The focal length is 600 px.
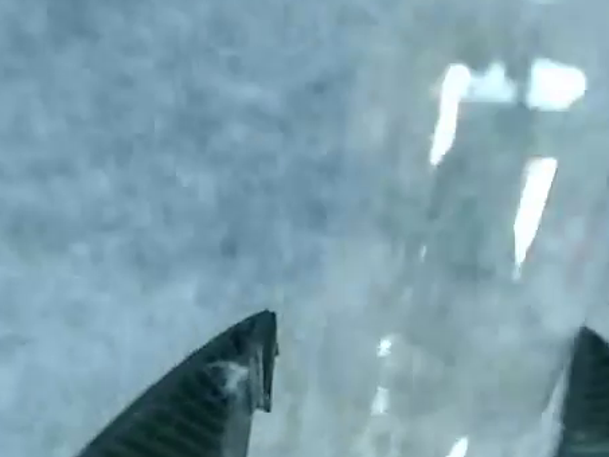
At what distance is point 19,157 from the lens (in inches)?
4.86

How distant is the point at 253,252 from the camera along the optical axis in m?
0.128

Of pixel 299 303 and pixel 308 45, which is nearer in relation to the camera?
pixel 308 45

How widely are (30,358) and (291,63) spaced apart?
91 millimetres

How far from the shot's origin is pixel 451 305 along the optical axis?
129 mm

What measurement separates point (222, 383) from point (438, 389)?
0.190 ft

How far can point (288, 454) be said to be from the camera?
5.91 inches

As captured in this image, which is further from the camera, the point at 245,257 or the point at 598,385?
the point at 245,257

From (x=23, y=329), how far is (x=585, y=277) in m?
0.123

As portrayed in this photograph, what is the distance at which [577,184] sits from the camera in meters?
0.115

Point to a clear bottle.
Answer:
(502, 164)

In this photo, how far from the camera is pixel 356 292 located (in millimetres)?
130

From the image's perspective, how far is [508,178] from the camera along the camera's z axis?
0.381ft

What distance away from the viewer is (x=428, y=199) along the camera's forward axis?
12.0cm

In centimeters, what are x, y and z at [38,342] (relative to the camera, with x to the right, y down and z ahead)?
(-6.0, 2.6, 14.1)

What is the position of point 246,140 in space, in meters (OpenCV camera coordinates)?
(-0.011, -0.017, 0.118)

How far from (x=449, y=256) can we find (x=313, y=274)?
0.095ft

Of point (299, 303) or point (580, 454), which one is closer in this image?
point (580, 454)
